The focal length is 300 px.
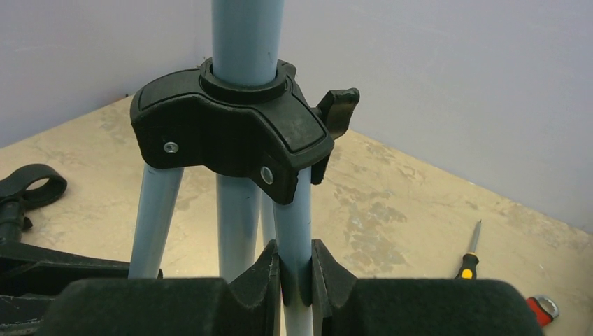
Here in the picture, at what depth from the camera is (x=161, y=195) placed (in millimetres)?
119

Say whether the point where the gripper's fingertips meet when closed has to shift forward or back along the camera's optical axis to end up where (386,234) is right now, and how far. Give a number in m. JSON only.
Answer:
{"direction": "forward", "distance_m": 0.325}

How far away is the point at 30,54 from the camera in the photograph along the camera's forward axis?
477mm

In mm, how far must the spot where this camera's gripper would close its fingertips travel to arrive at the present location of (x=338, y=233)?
322

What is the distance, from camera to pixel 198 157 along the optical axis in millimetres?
110

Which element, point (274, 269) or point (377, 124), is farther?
point (377, 124)

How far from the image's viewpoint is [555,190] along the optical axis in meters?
0.540

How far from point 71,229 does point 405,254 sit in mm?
461

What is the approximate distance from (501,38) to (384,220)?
1.111 feet

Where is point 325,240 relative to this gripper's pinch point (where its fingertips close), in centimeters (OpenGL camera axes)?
(3.7, -6.4, -29.8)

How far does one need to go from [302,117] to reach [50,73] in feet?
2.006

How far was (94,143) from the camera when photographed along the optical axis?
0.516m

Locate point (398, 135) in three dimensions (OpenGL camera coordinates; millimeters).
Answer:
(202, 75, -632)

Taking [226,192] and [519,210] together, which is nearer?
[226,192]

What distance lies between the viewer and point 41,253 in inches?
5.44

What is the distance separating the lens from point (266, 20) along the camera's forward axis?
9.6 cm

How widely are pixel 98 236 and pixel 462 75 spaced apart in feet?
2.005

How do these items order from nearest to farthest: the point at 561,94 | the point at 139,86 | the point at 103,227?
the point at 103,227
the point at 561,94
the point at 139,86

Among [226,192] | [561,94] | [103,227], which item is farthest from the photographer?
[561,94]

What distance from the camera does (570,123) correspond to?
1.575ft

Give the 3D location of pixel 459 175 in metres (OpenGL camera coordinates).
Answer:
(0.320, -0.007, -0.612)

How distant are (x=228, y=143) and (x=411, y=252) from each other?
0.416m

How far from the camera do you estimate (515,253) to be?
0.484m

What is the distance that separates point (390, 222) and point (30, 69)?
0.633 meters

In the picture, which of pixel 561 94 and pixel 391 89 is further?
pixel 391 89

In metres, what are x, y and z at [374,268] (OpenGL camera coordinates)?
(0.101, -0.135, -0.423)

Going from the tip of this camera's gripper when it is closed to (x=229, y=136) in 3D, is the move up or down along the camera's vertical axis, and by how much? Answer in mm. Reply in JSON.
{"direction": "up", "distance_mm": 48}
